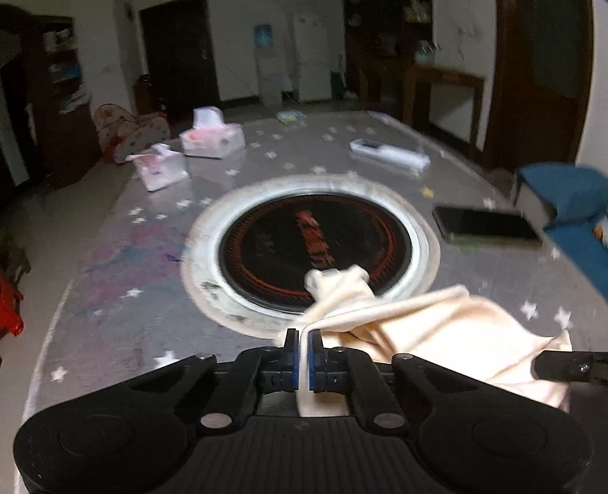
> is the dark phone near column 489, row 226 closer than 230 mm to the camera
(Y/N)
N
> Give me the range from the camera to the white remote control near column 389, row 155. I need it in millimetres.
522 mm
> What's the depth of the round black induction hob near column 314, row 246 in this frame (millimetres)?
349 mm
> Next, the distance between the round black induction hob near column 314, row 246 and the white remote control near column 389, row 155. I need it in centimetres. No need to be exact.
28 cm
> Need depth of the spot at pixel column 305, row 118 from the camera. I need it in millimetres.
802 mm
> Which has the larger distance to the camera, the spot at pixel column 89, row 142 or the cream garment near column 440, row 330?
the spot at pixel column 89, row 142
